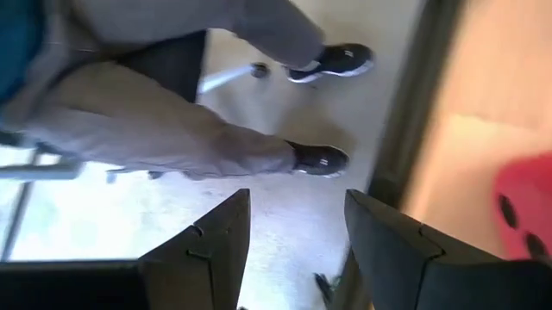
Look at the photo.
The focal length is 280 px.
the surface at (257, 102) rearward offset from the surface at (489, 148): 920 millimetres
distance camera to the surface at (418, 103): 177 millimetres
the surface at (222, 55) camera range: 1158 millimetres
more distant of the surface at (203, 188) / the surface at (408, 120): the surface at (203, 188)
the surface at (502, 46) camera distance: 166 millimetres
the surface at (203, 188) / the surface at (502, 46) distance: 1137 millimetres
